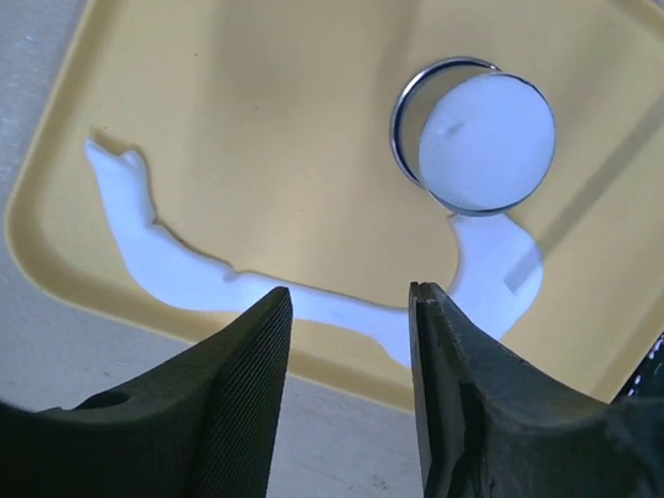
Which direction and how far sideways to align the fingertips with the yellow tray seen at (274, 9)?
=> left 3.4 centimeters
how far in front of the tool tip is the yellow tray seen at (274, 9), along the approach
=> 10.8 centimeters
